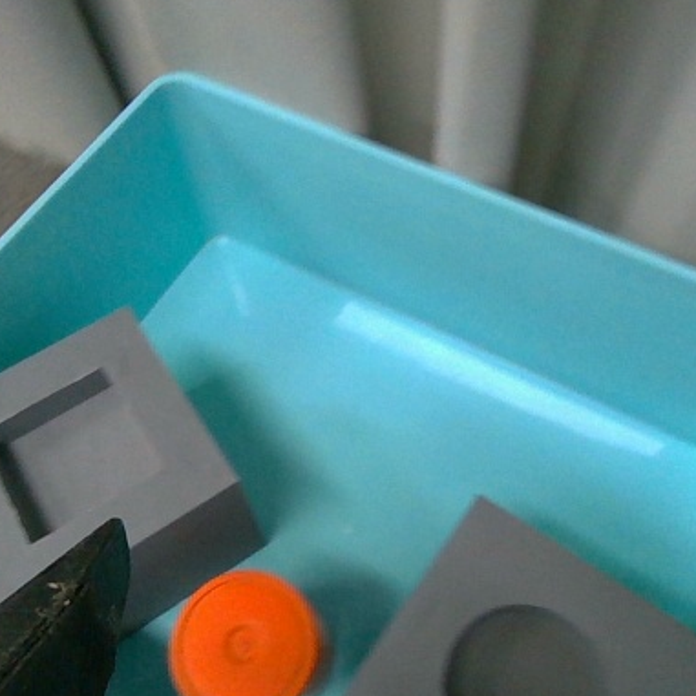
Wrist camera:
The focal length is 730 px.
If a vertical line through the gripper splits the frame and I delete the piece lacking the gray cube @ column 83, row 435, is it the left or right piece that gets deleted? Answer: right
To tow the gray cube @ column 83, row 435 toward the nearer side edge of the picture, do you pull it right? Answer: no
